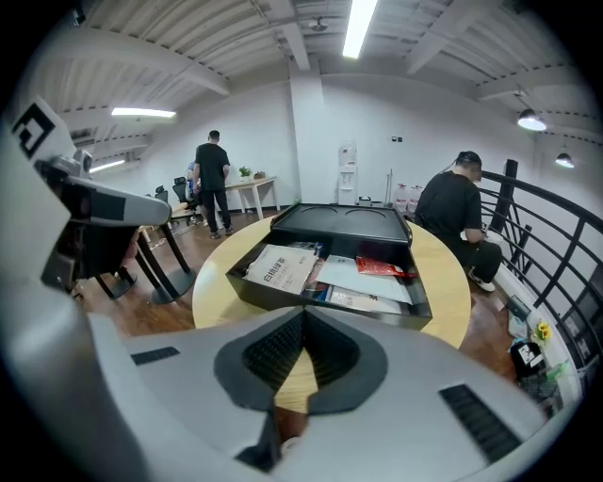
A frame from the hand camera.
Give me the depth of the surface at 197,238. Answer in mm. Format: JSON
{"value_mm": 2268}
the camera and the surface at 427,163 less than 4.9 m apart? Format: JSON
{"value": true}
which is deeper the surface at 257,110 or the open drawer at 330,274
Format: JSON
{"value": "surface at 257,110"}
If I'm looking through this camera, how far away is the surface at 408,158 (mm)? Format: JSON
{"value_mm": 2125}
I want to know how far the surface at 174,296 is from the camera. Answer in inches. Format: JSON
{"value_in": 41.0}
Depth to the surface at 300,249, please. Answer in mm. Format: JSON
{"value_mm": 232}
